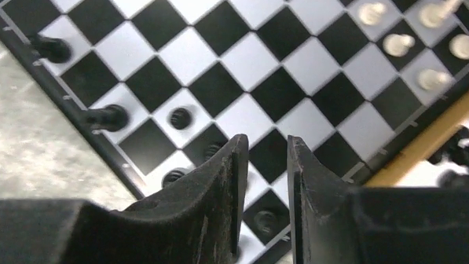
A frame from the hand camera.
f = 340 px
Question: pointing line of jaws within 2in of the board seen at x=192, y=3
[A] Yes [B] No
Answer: B

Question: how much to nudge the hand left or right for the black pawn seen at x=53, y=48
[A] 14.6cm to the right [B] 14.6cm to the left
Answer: B

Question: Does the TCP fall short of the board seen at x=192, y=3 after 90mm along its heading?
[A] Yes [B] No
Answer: A

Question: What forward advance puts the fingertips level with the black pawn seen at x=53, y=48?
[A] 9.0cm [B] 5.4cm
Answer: A

